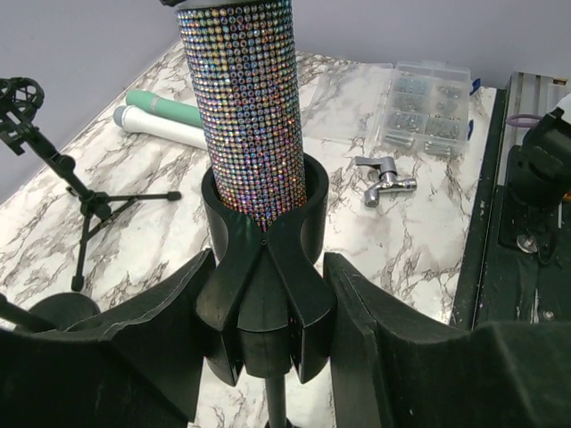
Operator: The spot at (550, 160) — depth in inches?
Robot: approx. 16.4 inches
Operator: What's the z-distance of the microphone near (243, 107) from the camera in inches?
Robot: approx. 4.6 inches
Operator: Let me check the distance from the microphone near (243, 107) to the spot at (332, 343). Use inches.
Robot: approx. 3.3 inches
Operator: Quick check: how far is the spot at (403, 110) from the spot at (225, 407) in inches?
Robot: approx. 21.5 inches
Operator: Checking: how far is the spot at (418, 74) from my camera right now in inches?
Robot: approx. 26.4 inches
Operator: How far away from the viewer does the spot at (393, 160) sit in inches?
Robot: approx. 21.6 inches
